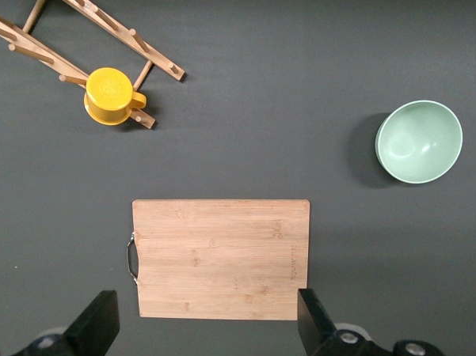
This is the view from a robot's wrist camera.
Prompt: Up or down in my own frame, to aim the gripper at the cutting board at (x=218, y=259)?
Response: Move down.

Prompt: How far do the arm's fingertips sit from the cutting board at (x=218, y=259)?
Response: It's 0.426 metres.

